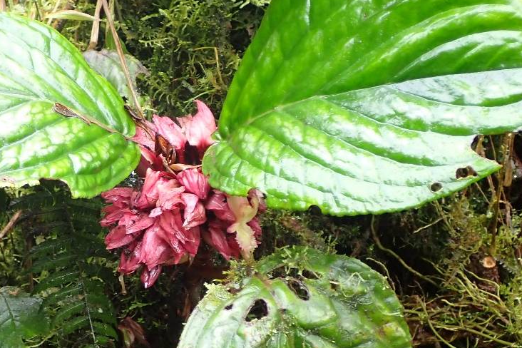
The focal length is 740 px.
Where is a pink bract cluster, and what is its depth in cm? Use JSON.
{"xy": [176, 202], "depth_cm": 31.9}
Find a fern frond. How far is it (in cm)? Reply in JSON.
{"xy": [76, 288], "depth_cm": 36.6}
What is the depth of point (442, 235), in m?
0.39
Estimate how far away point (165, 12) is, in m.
0.40
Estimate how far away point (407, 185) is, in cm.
27.8
